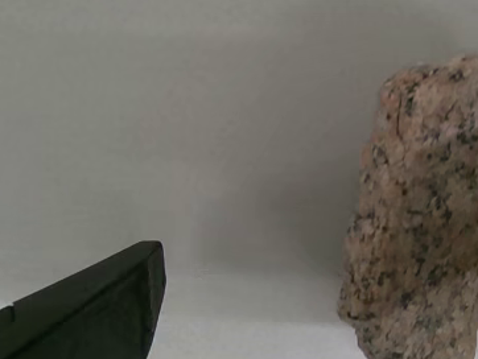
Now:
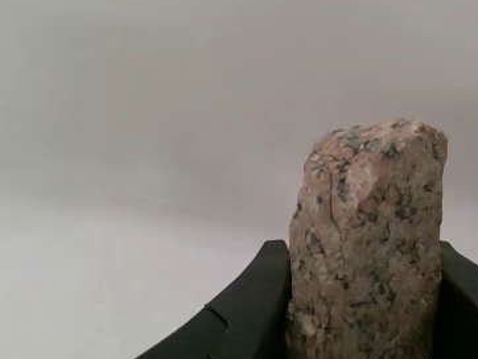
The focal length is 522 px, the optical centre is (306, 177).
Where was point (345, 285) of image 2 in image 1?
moved
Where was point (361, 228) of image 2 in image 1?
moved
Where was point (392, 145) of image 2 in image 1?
moved
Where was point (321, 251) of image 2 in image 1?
moved
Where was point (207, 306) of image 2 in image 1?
on the gripper
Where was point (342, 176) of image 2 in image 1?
moved
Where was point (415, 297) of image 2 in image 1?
on the gripper
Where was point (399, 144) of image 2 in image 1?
moved
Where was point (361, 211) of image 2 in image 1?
moved
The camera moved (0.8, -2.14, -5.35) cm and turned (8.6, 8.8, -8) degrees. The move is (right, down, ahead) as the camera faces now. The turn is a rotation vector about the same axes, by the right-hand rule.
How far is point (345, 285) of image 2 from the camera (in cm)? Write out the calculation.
Same point in image 1: it moved, so can't triangulate
Depth by eye: about 7.2 cm
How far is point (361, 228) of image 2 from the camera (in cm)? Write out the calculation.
Same point in image 1: it moved, so can't triangulate
Depth by eye: about 7.2 cm
